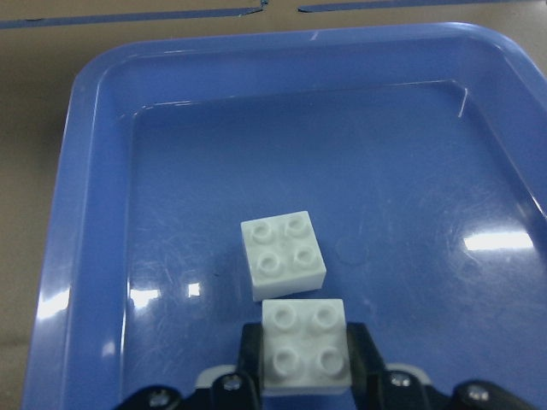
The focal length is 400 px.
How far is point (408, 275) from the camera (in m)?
0.190
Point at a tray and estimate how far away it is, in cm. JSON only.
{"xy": [403, 132], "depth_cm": 24.2}
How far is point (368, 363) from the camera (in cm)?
12.1
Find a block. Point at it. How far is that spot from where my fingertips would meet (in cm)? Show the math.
Where the fingertips would meet: at (305, 350), depth ≈ 16.0 cm
Block: at (282, 248), depth ≈ 17.5 cm
Forward = object depth - fingertip depth = 17.5 - 16.0 = 1.5 cm
Right of the fingertips ≈ -0.9 cm
Down from the fingertips ≈ -4.0 cm
Total distance = √(forward² + right² + down²) = √(1.5² + (-0.9)² + (-4.0)²) = 4.4 cm
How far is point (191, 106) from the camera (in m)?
0.249
